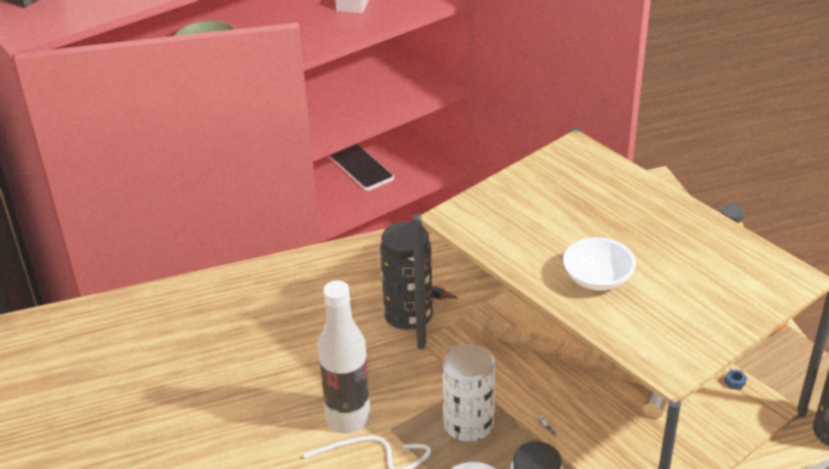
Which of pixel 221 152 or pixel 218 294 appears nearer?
pixel 218 294

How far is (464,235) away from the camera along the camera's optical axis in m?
1.523

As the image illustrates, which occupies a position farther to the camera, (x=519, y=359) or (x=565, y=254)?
(x=519, y=359)

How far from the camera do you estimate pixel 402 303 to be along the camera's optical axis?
1.692 m

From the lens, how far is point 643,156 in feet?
10.833

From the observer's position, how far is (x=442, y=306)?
177.0 centimetres

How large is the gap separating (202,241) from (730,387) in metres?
0.946

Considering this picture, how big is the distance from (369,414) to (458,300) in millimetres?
264

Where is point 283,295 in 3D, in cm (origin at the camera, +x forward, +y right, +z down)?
(179.7, -19.6, 9.2)

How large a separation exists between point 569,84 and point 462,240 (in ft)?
2.474

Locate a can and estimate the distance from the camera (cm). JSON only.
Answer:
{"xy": [468, 392], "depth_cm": 150.3}

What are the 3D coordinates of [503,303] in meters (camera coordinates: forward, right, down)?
(1.759, 0.131, 0.101)

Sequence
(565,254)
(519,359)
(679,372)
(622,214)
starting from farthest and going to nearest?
(519,359), (622,214), (565,254), (679,372)

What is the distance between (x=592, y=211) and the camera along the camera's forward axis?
1.554m

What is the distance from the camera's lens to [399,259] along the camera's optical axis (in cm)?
164.5

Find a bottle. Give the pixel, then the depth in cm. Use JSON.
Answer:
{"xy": [343, 364], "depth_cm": 150.3}

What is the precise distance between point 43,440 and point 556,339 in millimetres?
705

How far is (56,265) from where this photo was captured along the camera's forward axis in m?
2.192

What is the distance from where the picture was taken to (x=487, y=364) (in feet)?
4.939
